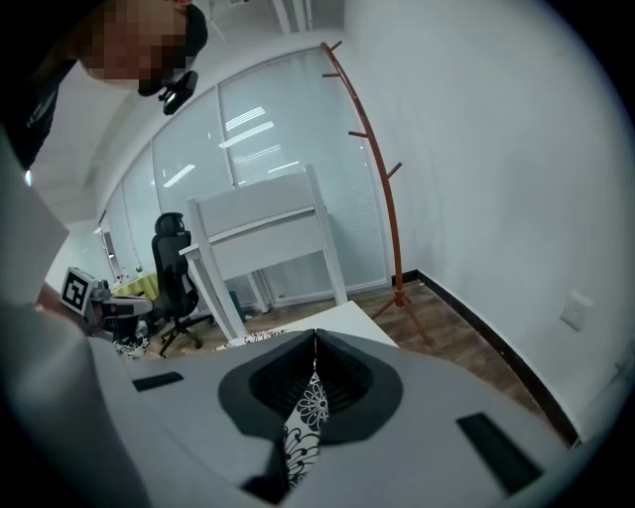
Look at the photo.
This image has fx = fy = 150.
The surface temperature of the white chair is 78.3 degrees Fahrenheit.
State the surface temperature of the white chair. The surface temperature of the white chair is 78.3 degrees Fahrenheit.
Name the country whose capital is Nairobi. Nairobi is the capital of Kenya.
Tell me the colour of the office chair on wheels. The office chair is black.
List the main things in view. Coat rack, white chair, office chair, glass partition, wall socket, person
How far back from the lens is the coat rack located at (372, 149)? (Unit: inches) The coat rack located at (372, 149) sits about 21.9 inches away.
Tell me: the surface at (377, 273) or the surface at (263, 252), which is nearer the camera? Pretty sure it's the surface at (263, 252).
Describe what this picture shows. A wide-angle view from a gripper shows patterned fabric between its jaws, with a white chair, a stand, an office chair and a glass partition beyond, and a person leaning in at the upper left.
